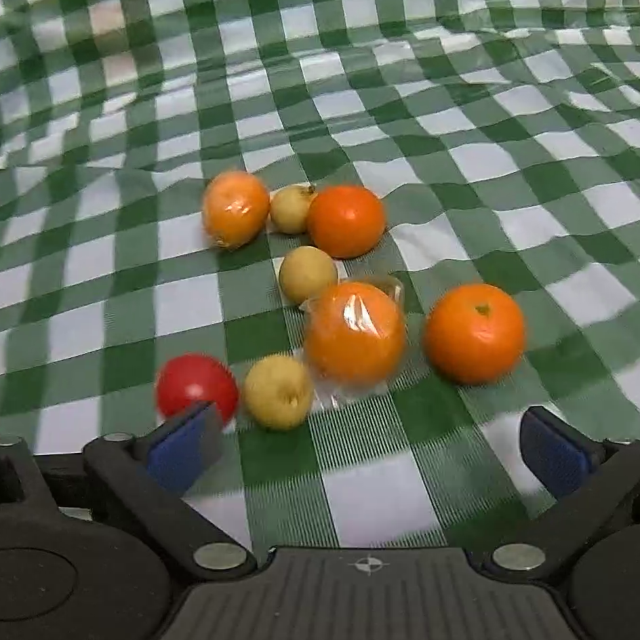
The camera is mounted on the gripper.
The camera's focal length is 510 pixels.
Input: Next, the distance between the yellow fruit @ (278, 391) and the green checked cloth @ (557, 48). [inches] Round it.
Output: 15 inches
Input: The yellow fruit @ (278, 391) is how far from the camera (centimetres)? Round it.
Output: 17 centimetres
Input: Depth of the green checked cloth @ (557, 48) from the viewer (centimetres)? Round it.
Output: 40 centimetres
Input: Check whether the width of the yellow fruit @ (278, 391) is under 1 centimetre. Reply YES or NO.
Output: NO
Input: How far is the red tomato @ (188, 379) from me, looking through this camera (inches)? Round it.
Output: 7 inches
